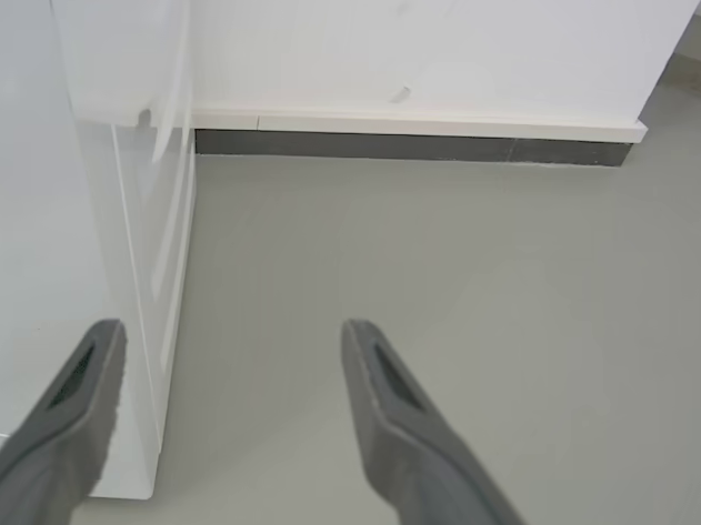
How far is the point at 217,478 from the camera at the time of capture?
0.485 meters

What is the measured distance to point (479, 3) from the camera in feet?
2.603

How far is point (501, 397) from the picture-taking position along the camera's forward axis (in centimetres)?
61.2

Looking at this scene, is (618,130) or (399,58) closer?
(399,58)

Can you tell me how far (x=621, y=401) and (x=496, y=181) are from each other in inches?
15.67

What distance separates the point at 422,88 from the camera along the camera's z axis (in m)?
0.859

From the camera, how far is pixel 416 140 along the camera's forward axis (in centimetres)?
91.1

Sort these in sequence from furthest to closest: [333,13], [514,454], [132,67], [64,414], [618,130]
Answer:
[618,130]
[333,13]
[514,454]
[132,67]
[64,414]

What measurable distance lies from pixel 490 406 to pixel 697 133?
0.791 m

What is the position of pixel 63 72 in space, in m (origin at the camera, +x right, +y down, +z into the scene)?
(-0.102, -0.070, 0.186)

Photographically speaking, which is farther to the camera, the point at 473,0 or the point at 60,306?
the point at 473,0

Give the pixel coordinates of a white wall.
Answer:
[428,11]

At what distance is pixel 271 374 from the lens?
1.922 feet

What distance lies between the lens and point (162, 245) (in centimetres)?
45.7

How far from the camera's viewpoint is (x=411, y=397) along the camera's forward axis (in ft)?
0.302

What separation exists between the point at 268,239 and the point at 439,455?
2.244 ft

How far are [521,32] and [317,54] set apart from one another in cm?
27.4

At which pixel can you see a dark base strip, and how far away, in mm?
(403, 148), 917 mm

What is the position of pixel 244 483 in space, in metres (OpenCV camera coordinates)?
(-0.095, 0.205, 0.487)
